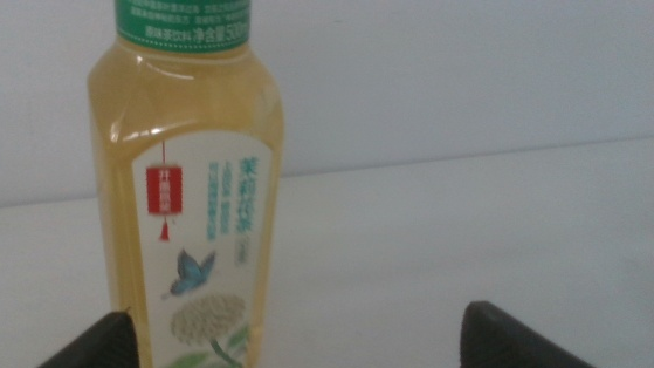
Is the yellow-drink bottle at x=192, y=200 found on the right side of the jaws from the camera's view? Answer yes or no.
no
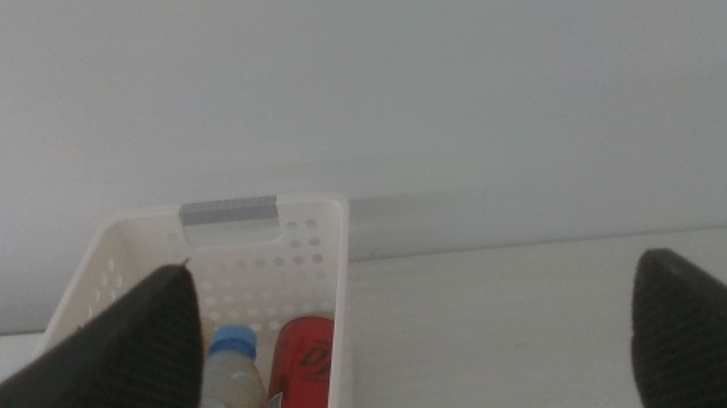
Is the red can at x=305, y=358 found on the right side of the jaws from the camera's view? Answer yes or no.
no
